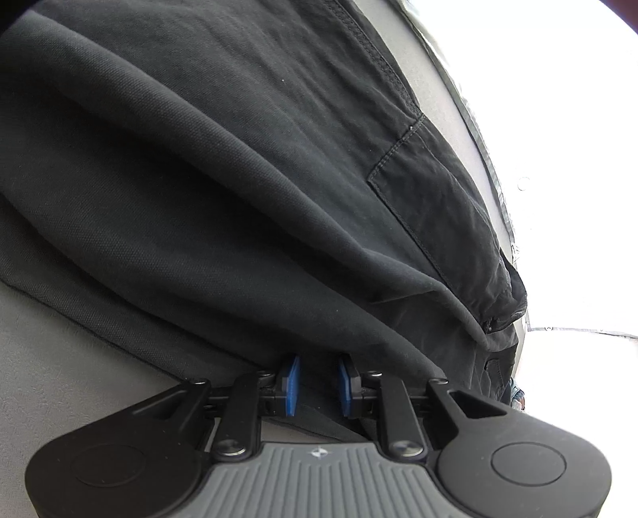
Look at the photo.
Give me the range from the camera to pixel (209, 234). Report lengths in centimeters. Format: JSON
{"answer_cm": 10.4}
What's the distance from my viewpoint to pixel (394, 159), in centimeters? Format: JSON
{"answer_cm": 17.5}
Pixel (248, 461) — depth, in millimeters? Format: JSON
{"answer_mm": 51}
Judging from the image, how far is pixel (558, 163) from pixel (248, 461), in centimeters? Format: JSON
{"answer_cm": 50.6}
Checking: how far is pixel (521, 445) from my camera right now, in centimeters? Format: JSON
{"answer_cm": 4.8}
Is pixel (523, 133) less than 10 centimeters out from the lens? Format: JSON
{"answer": false}
